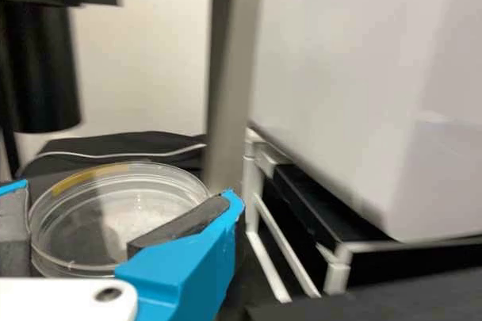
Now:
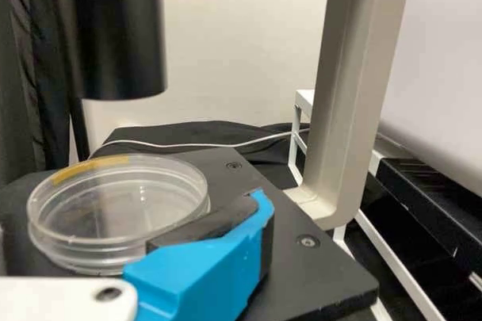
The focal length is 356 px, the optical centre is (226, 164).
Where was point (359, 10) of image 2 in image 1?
[228, 63]
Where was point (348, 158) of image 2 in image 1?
[229, 164]
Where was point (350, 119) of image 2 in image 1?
[228, 136]
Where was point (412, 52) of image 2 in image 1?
[287, 84]
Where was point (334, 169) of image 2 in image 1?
[221, 172]
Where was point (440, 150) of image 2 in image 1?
[305, 158]
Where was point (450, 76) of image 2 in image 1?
[308, 104]
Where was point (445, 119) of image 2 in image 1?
[307, 135]
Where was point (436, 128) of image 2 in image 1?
[302, 141]
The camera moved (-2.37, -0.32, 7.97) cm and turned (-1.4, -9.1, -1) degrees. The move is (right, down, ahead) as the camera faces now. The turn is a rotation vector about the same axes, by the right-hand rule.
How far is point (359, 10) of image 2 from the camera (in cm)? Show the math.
Same point in image 1: (228, 63)
Lens distortion: small
Corrected for the turn = (228, 63) rotated by (1.4, 9.1, 1) degrees = (287, 53)
Parallax in x = 287 - 359 = -72 px
Pixels from centre = 287 - 226 = 61 px
Depth = (focal length * move right - pixels from centre * move ahead) / parallax = (356 * (-2.37) - 61 * 7.97) / (-72) = (-843.72 - 486.17) / (-72) = -1329.89 / (-72) = 18.5 cm
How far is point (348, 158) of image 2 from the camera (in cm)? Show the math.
Same point in image 1: (229, 164)
Lens distortion: small
Corrected for the turn = (229, 164) rotated by (1.4, 9.1, 1) degrees = (286, 156)
Parallax in x = 286 - 348 = -62 px
Pixels from centre = 286 - 226 = 60 px
Depth = (focal length * move right - pixels from centre * move ahead) / parallax = (356 * (-2.37) - 60 * 7.97) / (-62) = (-843.72 - 478.2) / (-62) = -1321.92 / (-62) = 21.3 cm
